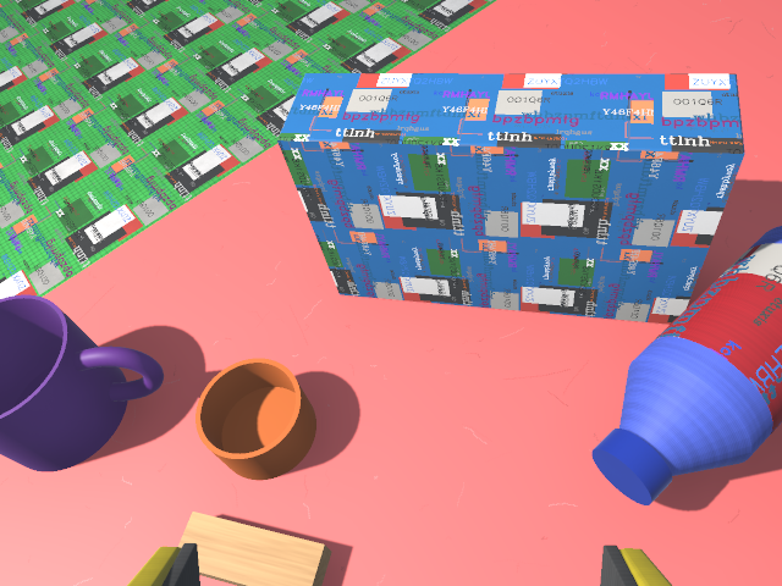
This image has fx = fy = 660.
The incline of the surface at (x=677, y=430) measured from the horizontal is 35 deg.
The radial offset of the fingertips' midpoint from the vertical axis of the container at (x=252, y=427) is 14.8 centimeters.
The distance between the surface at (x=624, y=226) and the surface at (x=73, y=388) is 27.0 centimeters.
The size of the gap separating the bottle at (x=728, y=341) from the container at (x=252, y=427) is 13.4 centimeters.
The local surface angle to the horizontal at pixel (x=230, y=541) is 0 deg.
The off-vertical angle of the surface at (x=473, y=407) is 90 deg.
